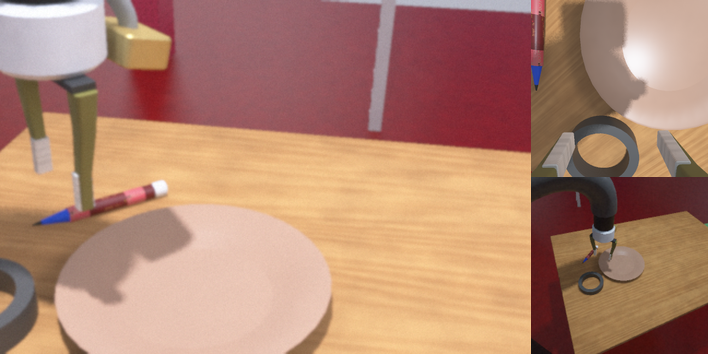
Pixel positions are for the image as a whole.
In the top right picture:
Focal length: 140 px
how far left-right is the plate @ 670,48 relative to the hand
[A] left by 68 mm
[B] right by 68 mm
[B] right by 68 mm

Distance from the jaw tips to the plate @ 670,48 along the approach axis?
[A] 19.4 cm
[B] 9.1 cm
[B] 9.1 cm

